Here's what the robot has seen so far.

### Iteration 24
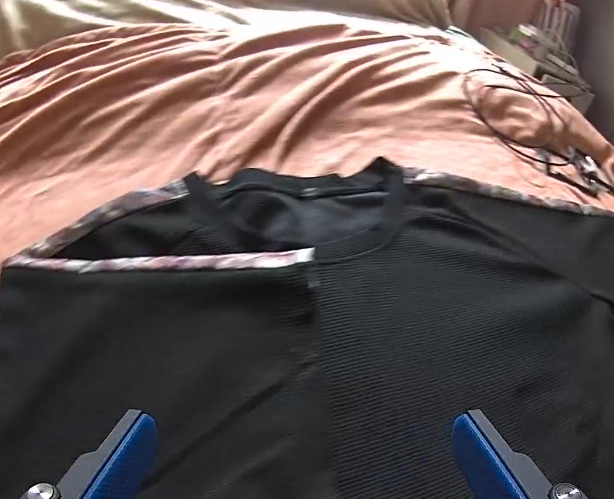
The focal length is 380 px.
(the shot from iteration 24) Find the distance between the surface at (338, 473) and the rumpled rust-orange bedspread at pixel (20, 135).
Taking depth into account, the surface at (338, 473) and the rumpled rust-orange bedspread at pixel (20, 135) are 17.4 in apart.

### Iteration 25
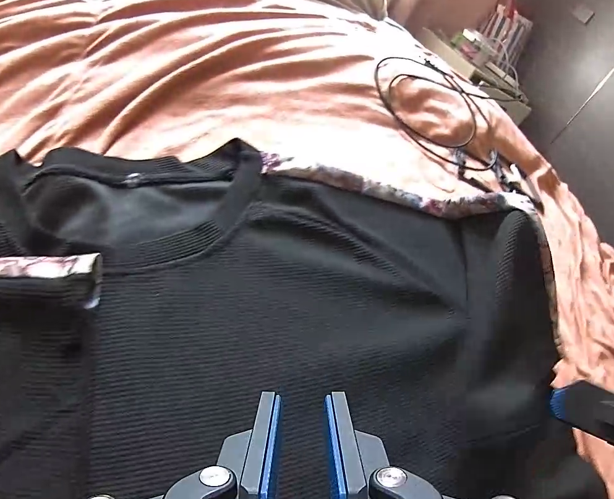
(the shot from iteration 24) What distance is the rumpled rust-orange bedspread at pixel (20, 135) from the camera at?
Along the camera's viewing axis, the rumpled rust-orange bedspread at pixel (20, 135) is 12.6 in out.

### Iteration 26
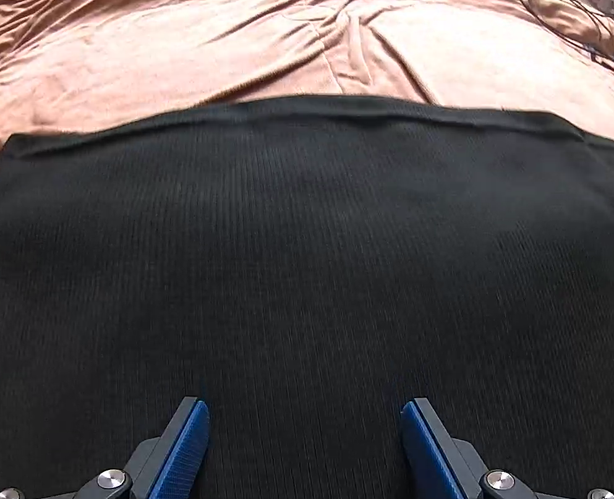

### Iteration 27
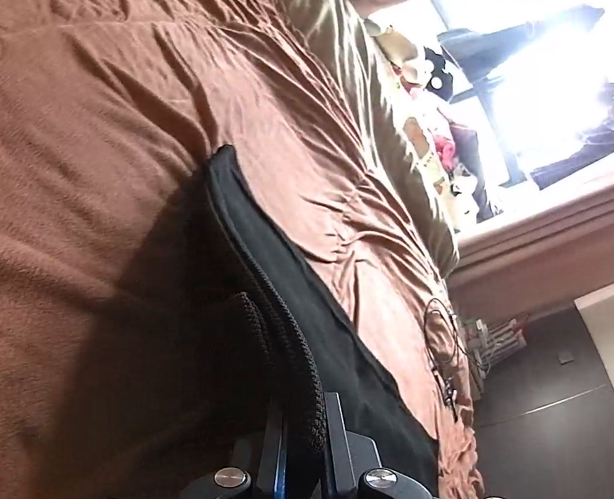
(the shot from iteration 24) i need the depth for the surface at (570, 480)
The distance between the lens and the surface at (570, 480) is 6.8 in.
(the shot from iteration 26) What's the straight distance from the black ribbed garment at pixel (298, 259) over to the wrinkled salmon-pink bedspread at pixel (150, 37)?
From the black ribbed garment at pixel (298, 259) to the wrinkled salmon-pink bedspread at pixel (150, 37) it is 11.9 in.

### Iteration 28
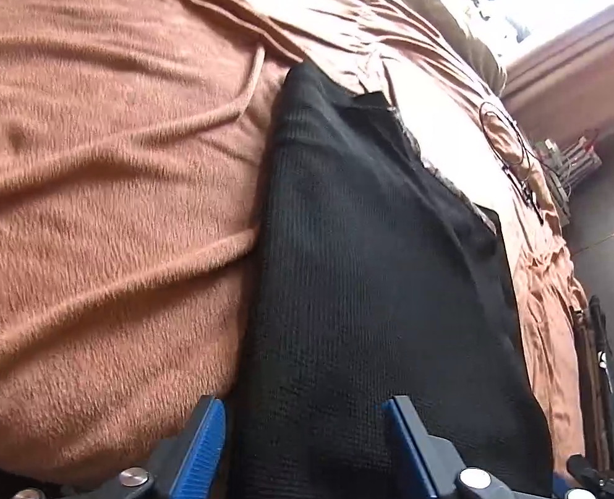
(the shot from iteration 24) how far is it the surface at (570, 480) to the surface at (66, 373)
From the surface at (570, 480) to the surface at (66, 373) it is 13.0 in.
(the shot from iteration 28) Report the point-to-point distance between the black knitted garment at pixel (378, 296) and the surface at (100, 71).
From the black knitted garment at pixel (378, 296) to the surface at (100, 71) it is 7.7 in.
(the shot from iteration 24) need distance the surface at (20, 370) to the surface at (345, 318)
As the crow flies, the surface at (20, 370) to the surface at (345, 318) is 8.4 in.
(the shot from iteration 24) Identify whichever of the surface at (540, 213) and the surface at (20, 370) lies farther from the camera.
Comparing the surface at (540, 213) with the surface at (20, 370), the object at greater depth is the surface at (540, 213).
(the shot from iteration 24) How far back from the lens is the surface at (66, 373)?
The surface at (66, 373) has a depth from the camera of 7.2 in.
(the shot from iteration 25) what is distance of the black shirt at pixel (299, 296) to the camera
The black shirt at pixel (299, 296) has a depth from the camera of 8.9 in.
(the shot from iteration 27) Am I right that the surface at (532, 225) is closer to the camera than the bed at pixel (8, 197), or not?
Nope
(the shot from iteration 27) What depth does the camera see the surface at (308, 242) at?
The z-distance from the camera to the surface at (308, 242) is 18.2 in.
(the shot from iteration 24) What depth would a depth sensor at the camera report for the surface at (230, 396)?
From the look of it, the surface at (230, 396) is 7.6 in from the camera.
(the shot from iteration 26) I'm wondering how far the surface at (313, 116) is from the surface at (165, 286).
Measured point to point, the surface at (165, 286) and the surface at (313, 116) are 4.8 in apart.
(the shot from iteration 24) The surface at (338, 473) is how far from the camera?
The camera sees the surface at (338, 473) at a depth of 6.8 in.
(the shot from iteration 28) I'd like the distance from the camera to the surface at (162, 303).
The distance from the camera to the surface at (162, 303) is 5.5 in.
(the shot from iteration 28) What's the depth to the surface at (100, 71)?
The camera sees the surface at (100, 71) at a depth of 6.9 in.
